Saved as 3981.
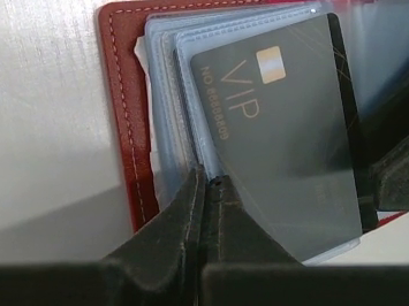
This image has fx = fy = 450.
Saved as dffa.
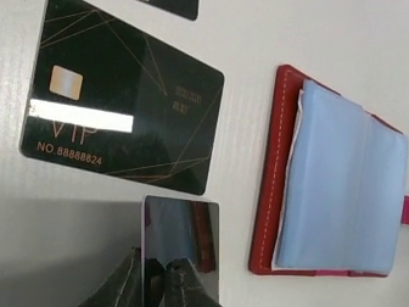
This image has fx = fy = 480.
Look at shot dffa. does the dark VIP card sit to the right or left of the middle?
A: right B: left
B
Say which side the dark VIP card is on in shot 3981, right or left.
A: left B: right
B
